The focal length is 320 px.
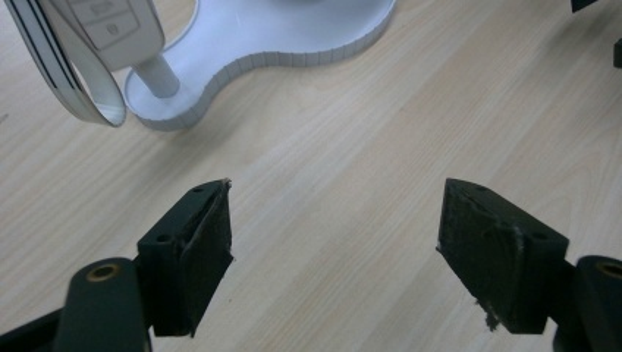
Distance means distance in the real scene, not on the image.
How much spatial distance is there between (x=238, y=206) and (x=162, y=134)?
0.077 meters

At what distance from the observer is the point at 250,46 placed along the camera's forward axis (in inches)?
9.22

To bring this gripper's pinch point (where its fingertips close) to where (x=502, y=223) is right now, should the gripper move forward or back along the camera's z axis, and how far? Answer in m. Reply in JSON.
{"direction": "back", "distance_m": 0.042}

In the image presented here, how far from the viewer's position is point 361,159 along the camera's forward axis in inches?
8.79

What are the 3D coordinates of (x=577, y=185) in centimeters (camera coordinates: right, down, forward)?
(18.6, 0.6, 22.1)

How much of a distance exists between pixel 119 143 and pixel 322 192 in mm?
147

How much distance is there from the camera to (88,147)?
8.71 inches

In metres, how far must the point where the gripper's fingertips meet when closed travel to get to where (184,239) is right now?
0.058

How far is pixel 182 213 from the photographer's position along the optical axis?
7.7cm

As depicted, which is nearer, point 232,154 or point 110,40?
point 110,40

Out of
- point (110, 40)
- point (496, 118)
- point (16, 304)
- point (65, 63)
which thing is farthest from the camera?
point (496, 118)

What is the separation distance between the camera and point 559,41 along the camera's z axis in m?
0.260

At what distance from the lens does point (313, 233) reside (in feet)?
0.677

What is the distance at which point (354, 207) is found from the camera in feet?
0.697

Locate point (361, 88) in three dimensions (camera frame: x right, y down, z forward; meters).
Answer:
(0.038, -0.066, 0.241)

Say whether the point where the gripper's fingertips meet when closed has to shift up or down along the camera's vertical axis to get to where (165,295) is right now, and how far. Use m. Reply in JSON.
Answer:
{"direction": "down", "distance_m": 0.018}

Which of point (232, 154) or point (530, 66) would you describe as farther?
point (530, 66)

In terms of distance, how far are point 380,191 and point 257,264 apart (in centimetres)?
9.4

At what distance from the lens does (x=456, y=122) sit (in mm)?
234

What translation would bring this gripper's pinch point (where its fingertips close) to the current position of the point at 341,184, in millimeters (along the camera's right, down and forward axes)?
(11, -2, 104)

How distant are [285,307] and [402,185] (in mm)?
110

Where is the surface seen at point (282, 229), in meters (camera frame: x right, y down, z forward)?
(-0.019, 0.035, 0.207)

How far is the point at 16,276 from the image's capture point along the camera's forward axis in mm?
194

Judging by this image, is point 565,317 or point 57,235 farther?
point 57,235

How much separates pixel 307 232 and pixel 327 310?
0.049m

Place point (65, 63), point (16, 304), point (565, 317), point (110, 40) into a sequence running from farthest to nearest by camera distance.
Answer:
point (16, 304) > point (110, 40) > point (65, 63) > point (565, 317)

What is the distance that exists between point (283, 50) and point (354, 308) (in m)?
0.184
